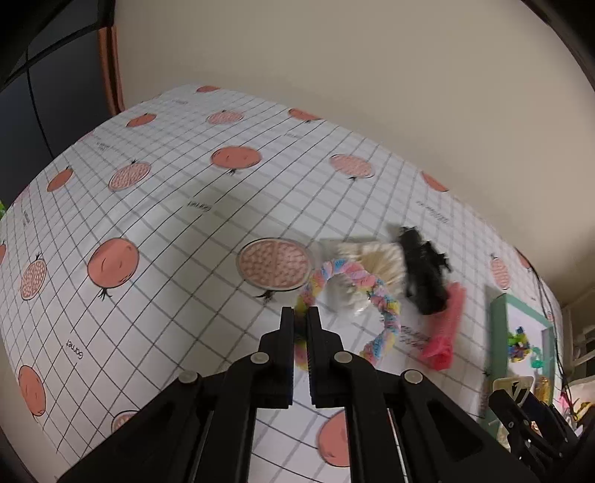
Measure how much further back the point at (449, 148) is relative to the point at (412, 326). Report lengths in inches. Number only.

5.3

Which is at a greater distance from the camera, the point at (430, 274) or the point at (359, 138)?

point at (359, 138)

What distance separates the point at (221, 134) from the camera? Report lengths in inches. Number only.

13.0

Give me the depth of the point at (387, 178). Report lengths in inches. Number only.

13.2

